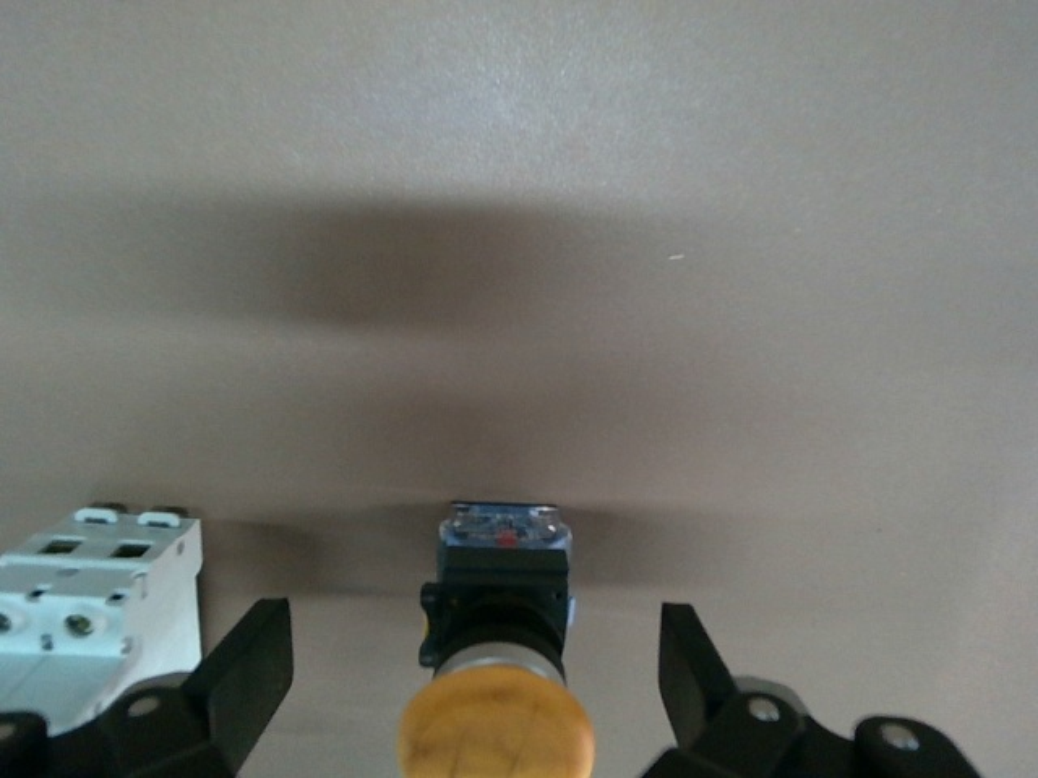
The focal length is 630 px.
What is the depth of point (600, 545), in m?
0.194
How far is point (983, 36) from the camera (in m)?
0.157
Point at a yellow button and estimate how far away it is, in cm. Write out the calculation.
Pixel: (497, 715)
Opposite edges: (399, 720), (589, 720)
Size in the image = 589 − 399 = 190 px
Real size ≈ 3.6 cm
Depth = focal length × real size / size in the image = 630 × 3.6 / 190 = 11.9 cm
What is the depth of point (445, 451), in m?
0.182
